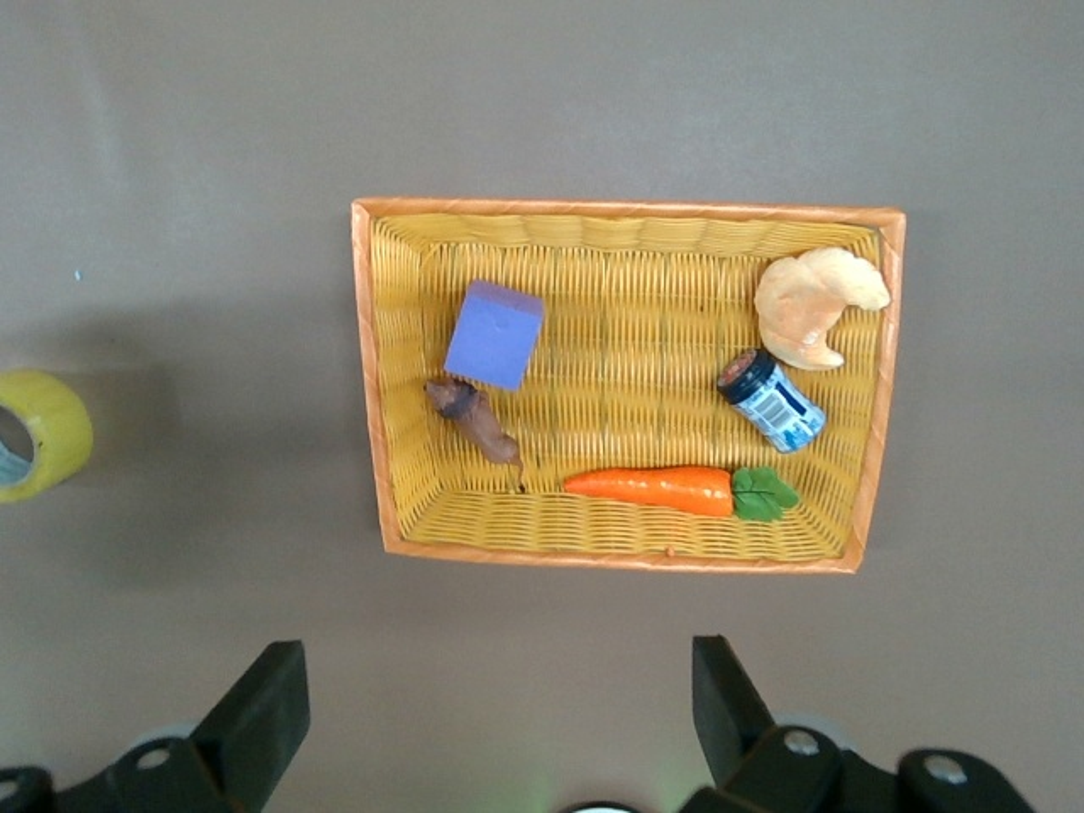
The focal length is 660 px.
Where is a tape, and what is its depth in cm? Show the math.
Position in the image: (39, 437)
Endpoints: (47, 373), (47, 490)
Size in pixels = 490 - 373 = 117 px
Physical size: about 10.4 cm
Depth = focal length * physical size / size in pixels = 660 * 10.4 / 117 = 58.7 cm
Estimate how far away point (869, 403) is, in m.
0.496
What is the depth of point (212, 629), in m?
0.650
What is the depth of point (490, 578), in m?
0.616
